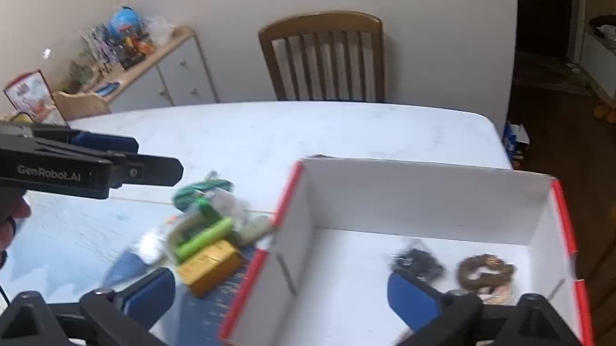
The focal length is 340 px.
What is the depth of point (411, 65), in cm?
101.4
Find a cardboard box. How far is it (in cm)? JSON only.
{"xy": [312, 299], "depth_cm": 33.7}
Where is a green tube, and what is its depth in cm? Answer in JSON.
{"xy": [220, 230], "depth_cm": 38.3}
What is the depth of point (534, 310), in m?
0.07
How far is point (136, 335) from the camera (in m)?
0.07
